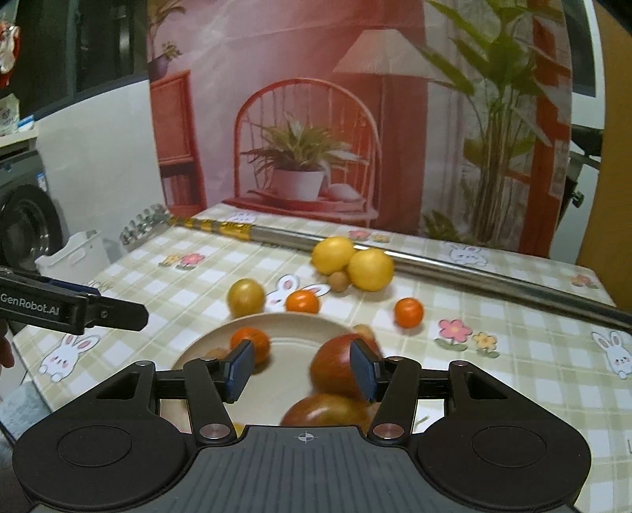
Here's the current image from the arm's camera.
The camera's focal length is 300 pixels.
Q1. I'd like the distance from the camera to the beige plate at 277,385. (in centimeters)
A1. 26cm

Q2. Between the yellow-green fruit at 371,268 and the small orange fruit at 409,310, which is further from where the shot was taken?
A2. The yellow-green fruit

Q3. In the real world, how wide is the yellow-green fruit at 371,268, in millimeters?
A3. 60mm

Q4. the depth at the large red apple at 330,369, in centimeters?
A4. 21cm

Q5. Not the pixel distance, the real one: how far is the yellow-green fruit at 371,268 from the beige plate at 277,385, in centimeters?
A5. 18cm

